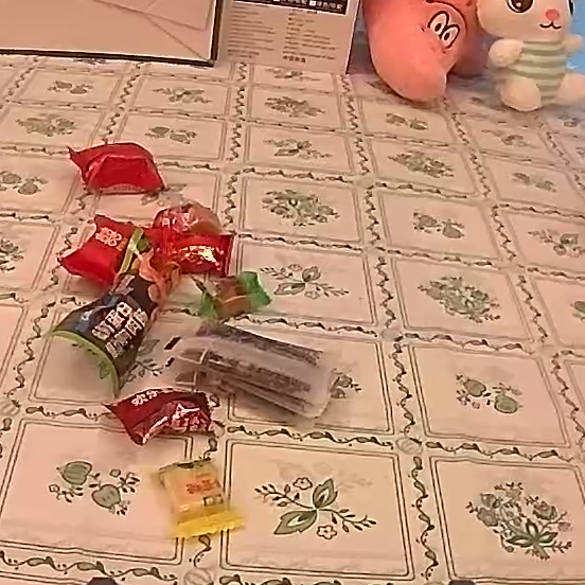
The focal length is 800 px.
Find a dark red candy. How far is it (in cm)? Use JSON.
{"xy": [112, 164], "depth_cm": 52.1}
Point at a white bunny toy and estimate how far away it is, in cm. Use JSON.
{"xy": [525, 2], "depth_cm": 68.8}
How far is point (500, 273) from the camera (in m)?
0.532
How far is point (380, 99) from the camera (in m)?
0.722
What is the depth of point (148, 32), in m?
0.704
